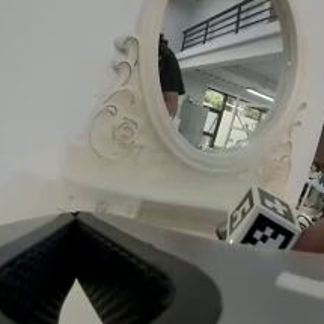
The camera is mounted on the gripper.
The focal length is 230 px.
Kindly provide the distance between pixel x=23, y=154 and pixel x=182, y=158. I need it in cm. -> Estimated: 42.3 cm.
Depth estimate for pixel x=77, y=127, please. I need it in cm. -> Close to 55.3 cm.
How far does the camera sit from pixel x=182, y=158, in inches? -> About 24.9 in.
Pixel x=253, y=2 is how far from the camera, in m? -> About 0.652 m from the camera.
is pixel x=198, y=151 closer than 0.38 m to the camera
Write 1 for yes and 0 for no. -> 0
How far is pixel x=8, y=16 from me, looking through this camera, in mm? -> Close to 393 mm.
